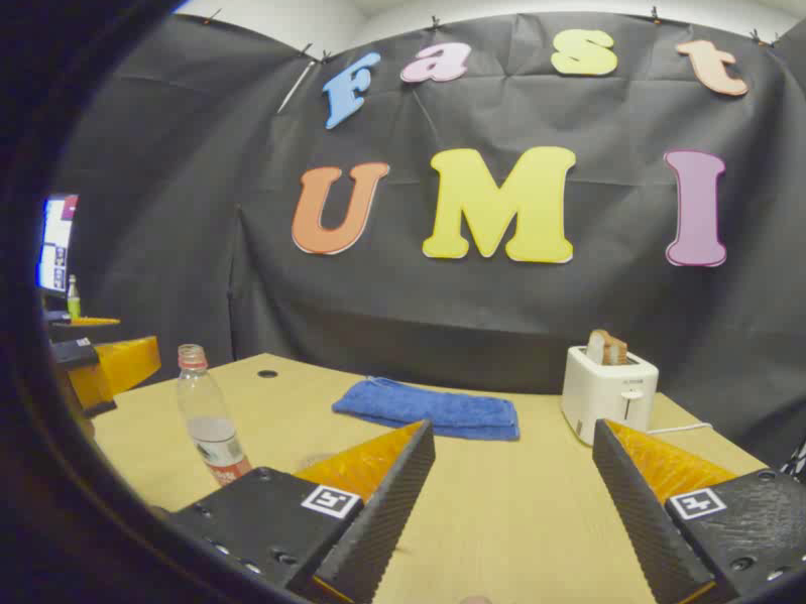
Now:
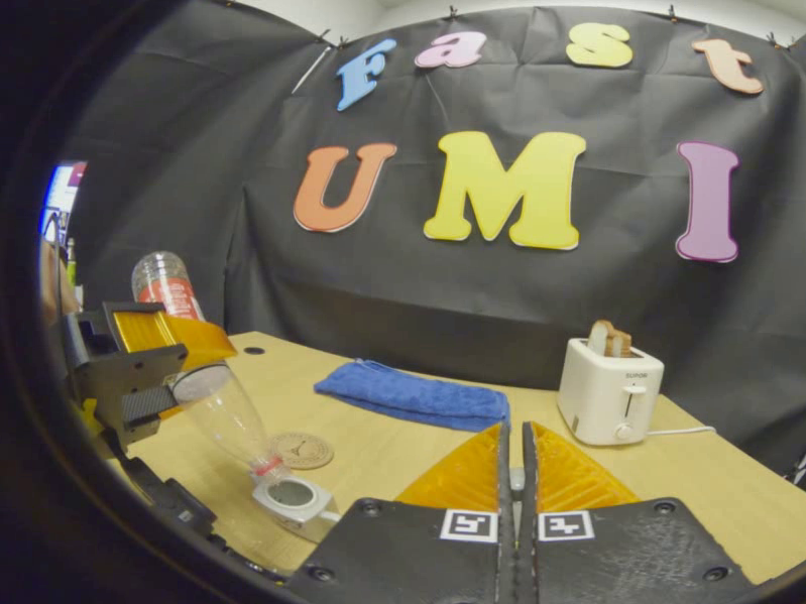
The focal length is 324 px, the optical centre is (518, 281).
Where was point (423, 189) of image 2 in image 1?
[418, 208]
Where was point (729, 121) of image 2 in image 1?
[715, 125]
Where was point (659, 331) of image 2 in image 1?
[653, 335]
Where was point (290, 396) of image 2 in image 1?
[309, 418]
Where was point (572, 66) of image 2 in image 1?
[558, 75]
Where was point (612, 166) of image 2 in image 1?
[602, 178]
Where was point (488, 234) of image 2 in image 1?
[486, 251]
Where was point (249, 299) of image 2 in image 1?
[255, 323]
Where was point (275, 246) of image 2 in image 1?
[276, 269]
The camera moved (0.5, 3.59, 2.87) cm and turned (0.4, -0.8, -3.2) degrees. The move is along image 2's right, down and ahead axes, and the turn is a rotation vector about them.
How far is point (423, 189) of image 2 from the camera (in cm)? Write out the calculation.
Same point in image 1: (418, 208)
Lens distortion: too large to triangulate
Estimated depth ≈ 67.6 cm
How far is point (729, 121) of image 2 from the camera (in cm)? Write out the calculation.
Same point in image 1: (715, 125)
Lens distortion: too large to triangulate
Estimated depth ≈ 53.4 cm
